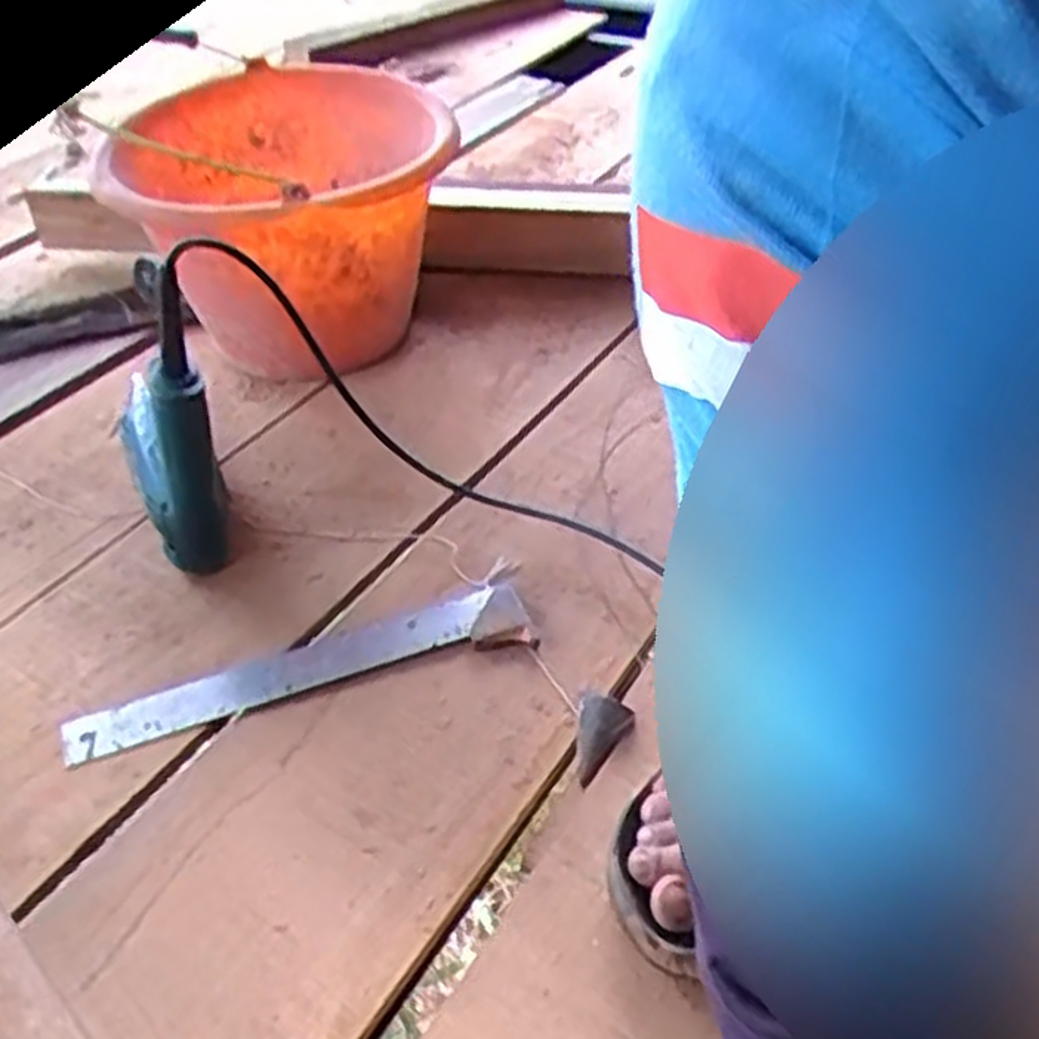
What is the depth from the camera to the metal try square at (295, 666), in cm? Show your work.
Edges: (61, 739), (524, 607)
Real size across the view ≈ 31.1 cm
Size in the image = sqrt((524 - 61)^2 + (739 - 607)^2) = 481 px
Focal length ≈ 1030 px
Distance from the camera = focal length * real size / size in the image = 1030 * 31.1 / 481 = 66.6 cm
